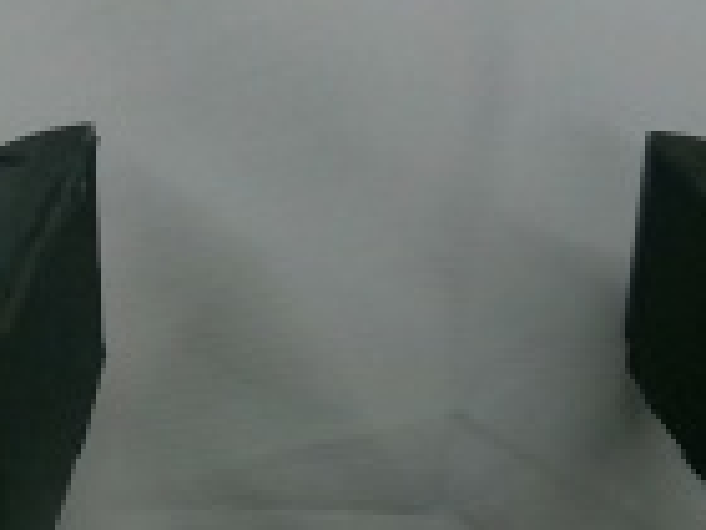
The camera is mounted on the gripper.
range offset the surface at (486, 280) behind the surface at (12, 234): 5.8cm
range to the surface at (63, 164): 8.5cm
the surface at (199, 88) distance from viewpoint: 13.6cm
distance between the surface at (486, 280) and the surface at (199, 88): 4.3cm
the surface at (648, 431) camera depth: 13.0cm
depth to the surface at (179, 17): 13.9cm
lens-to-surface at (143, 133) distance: 13.3cm
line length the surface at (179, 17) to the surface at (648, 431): 7.6cm
